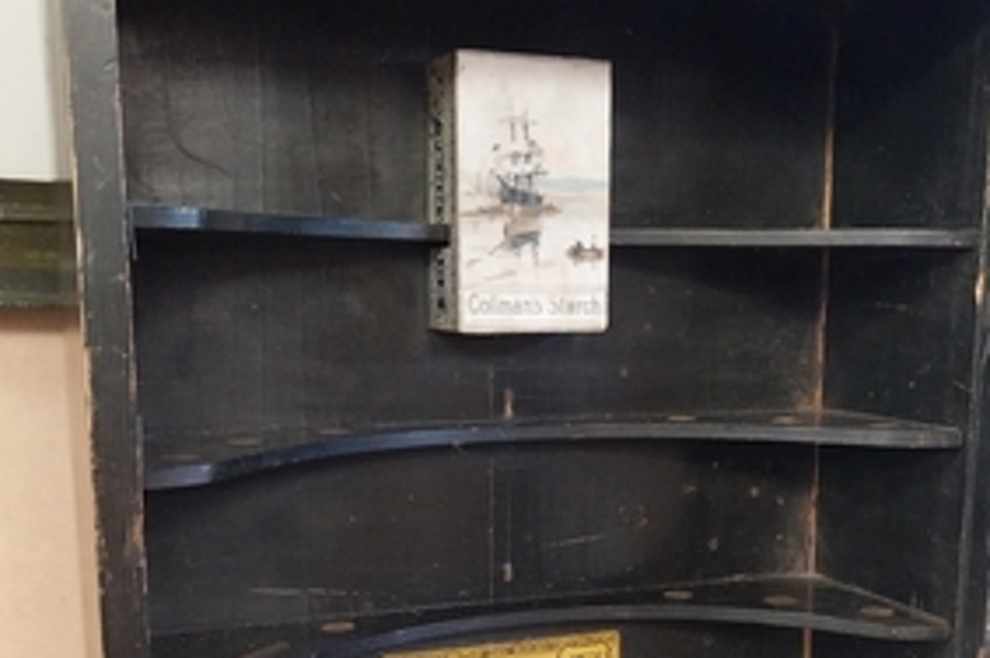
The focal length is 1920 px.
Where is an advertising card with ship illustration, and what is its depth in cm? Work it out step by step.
Location: (519, 190)
Edges: (519, 54), (522, 330)
Apparent size = √((522 − 519)² + (330 − 54)²) = 276 px
Physical size ≈ 12.5 cm
Distance = focal length × physical size ÷ apparent size = 1920 × 12.5 ÷ 276 = 87.0 cm
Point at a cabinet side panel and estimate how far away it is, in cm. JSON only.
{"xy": [110, 425], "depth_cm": 71.2}
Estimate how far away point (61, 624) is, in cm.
94.5
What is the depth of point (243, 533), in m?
0.892
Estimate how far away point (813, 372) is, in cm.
99.6
